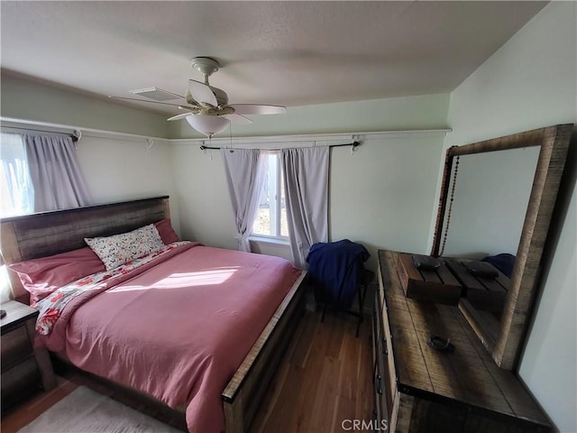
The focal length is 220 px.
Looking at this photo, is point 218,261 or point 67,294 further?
point 218,261

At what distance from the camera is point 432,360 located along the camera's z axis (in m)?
0.93

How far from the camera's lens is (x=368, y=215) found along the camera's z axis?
249cm

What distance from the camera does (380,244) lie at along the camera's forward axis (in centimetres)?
250

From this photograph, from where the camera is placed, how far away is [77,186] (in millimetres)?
2242

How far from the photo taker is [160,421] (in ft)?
4.89

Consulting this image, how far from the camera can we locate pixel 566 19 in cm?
81

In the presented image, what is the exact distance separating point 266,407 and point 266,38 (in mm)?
2357

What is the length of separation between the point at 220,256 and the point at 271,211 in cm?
89

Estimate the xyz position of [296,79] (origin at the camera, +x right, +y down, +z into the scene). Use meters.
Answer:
(0.06, -1.09, 1.77)

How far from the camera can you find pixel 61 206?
2.13m

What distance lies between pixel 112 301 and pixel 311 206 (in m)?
2.03

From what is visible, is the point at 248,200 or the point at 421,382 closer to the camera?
the point at 421,382

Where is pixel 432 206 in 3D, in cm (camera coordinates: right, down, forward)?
(146, -11, 225)

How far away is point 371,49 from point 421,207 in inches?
62.8

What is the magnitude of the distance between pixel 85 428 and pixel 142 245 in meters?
1.56

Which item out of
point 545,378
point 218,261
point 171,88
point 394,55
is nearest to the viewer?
point 545,378

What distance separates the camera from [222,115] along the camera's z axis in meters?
1.48

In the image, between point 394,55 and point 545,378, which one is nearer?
point 545,378

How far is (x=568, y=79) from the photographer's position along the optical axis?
2.56ft

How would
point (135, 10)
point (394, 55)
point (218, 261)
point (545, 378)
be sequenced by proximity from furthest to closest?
point (218, 261) > point (394, 55) > point (135, 10) > point (545, 378)

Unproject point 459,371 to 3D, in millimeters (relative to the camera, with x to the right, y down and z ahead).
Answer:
(671, 607, 872)

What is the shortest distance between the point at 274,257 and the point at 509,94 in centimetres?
217
